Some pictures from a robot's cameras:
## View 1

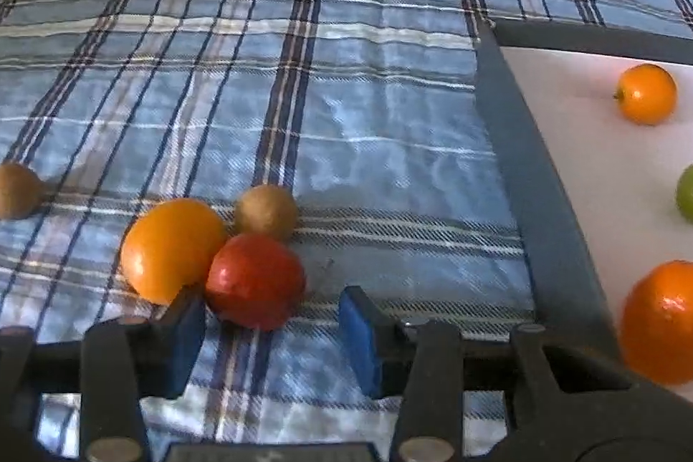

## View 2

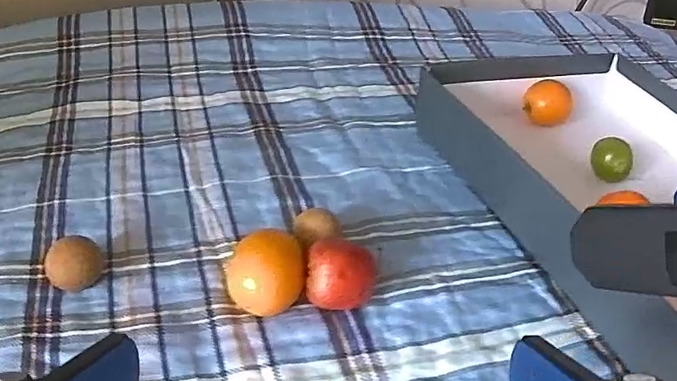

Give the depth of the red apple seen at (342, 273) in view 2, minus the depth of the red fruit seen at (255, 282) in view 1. 83 mm
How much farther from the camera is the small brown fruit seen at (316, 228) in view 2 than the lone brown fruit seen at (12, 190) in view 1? 65 mm
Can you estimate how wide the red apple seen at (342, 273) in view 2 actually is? Around 30 mm
